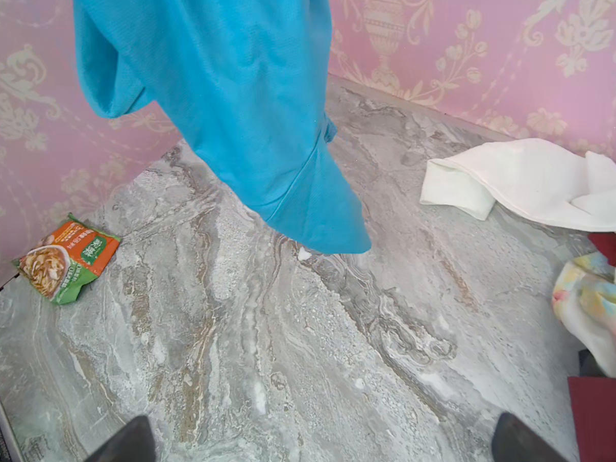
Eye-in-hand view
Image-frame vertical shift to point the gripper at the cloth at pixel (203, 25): Up
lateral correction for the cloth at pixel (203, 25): Left by 6.7cm
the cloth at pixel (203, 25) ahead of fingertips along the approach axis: 17.7cm
